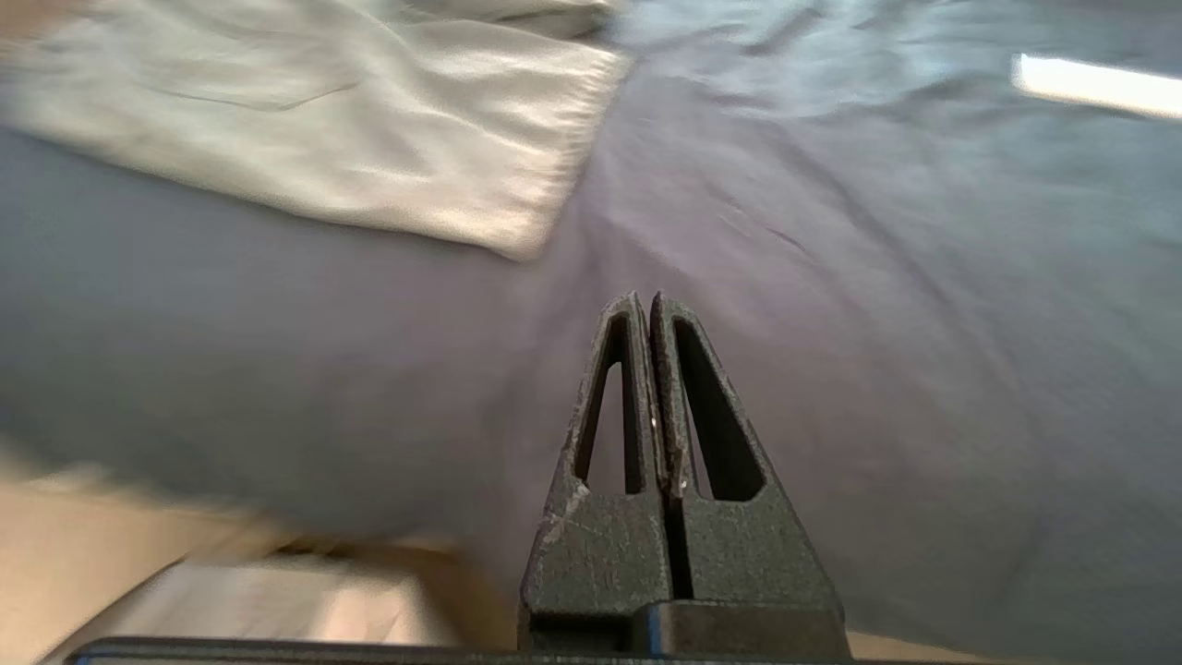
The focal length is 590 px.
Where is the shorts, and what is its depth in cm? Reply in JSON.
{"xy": [369, 139], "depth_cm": 46.3}
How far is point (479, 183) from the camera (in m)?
0.43
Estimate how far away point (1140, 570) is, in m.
0.27
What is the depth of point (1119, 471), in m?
0.28
